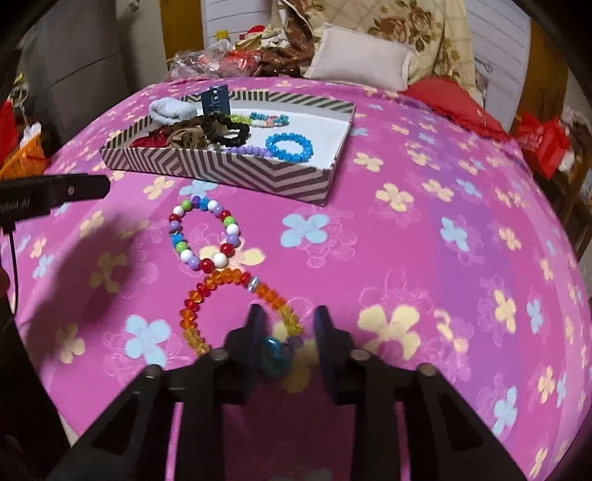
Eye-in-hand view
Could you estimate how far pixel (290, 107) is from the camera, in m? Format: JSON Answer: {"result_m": 0.320}
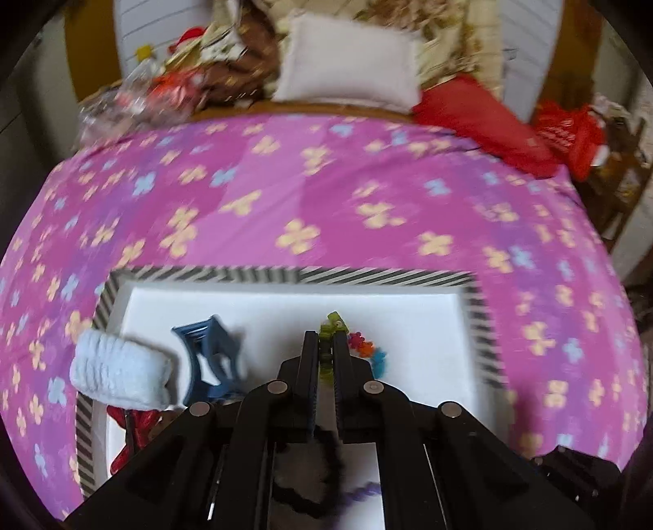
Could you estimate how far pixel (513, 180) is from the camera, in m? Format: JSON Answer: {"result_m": 0.370}
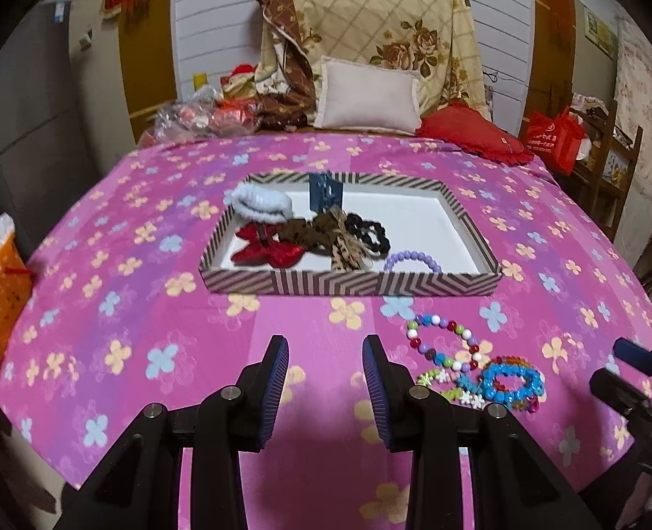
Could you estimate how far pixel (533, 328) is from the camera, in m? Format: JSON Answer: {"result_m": 0.232}
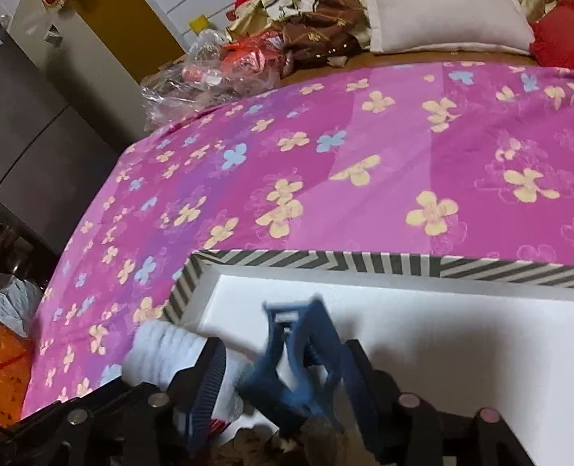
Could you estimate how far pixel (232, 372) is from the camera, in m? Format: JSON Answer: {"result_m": 0.145}
